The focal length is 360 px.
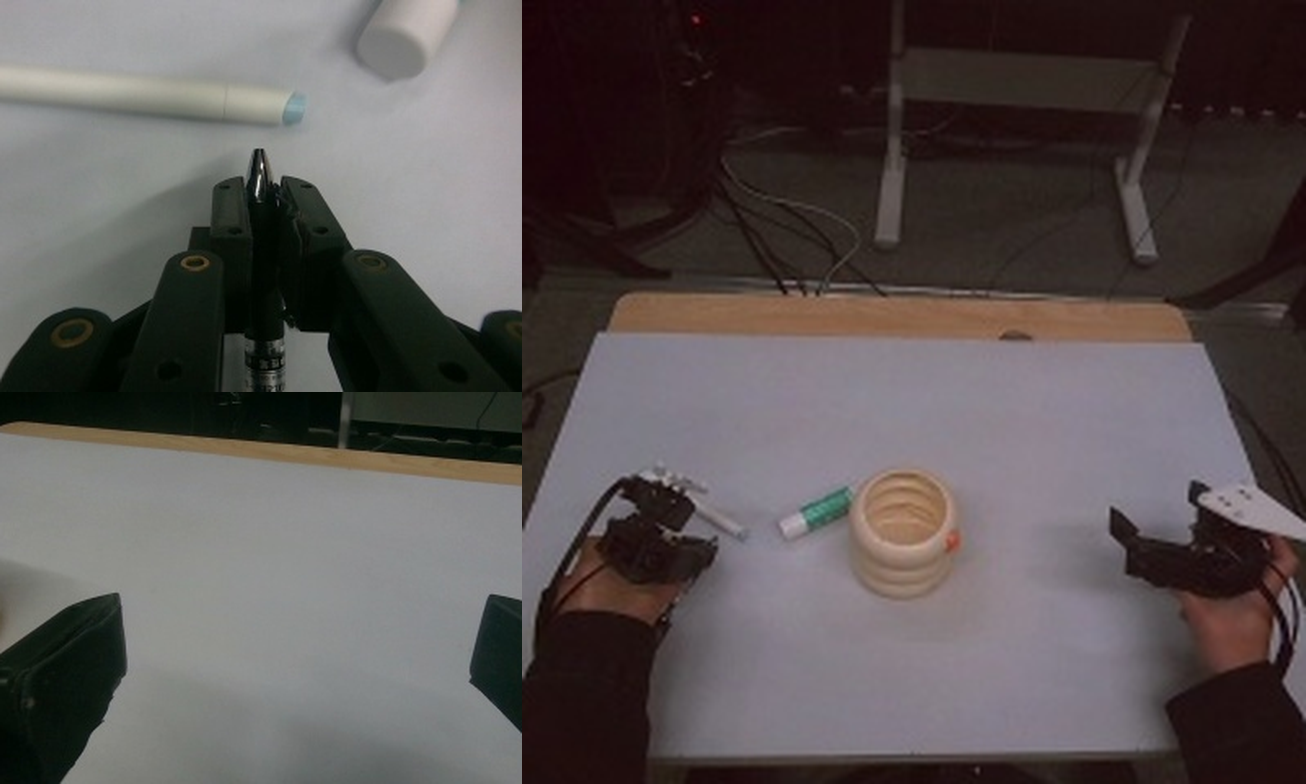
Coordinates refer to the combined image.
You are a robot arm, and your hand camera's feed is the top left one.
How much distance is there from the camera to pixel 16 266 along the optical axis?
0.378 feet

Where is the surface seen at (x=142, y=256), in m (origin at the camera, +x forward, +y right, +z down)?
(0.121, -0.042, 0.022)

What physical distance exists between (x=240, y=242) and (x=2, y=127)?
108 mm

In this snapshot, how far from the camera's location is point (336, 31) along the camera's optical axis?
0.478ft

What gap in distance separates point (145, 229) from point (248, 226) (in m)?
0.06

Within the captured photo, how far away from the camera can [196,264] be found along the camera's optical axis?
0.07 metres

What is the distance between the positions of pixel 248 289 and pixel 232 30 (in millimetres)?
107

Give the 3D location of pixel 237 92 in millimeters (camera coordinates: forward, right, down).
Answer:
(124, -9, -36)

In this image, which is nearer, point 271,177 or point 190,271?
point 190,271

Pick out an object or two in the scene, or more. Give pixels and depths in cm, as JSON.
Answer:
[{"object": "glue stick", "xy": [407, 36], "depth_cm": 12.1}, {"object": "dark pen", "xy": [261, 246], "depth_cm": 9.7}, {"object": "white marker", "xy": [89, 90], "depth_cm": 11.9}]

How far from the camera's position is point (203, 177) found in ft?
0.42

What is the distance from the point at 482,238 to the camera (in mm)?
139

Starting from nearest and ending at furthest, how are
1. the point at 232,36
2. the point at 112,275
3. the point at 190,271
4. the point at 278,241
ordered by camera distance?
1. the point at 190,271
2. the point at 278,241
3. the point at 112,275
4. the point at 232,36

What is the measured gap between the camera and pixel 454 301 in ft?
0.44

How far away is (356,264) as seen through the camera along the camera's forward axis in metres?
0.07

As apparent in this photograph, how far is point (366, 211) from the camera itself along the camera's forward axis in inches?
5.31

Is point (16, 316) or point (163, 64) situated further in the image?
point (163, 64)
